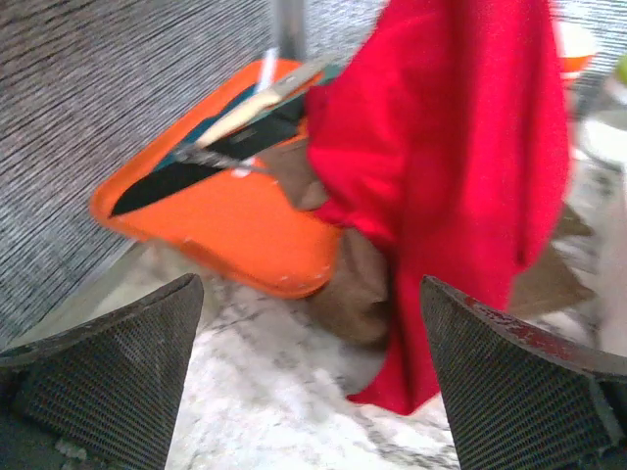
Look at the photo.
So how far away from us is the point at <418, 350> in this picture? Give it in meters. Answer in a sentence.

The distance between the lens and the point at <418, 350> is 0.212 metres.

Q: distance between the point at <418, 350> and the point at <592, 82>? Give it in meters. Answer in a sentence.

A string stretched from the point at <418, 350> to the point at <592, 82> would measure 0.376 metres.

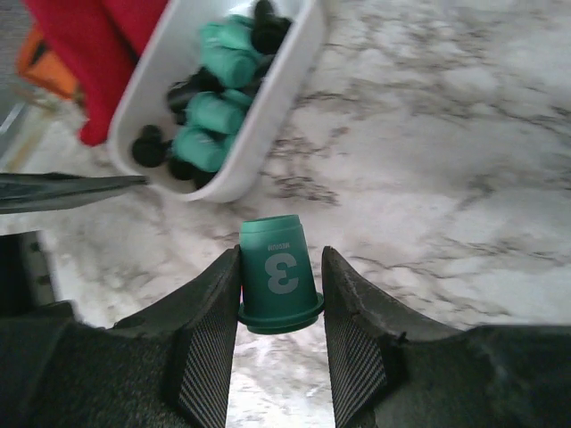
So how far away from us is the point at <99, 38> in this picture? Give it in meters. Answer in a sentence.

The distance between the lens and the point at <99, 38> is 0.381 metres.

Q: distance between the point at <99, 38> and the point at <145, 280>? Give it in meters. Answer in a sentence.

A string stretched from the point at <99, 38> to the point at <145, 280> would measure 0.270 metres.

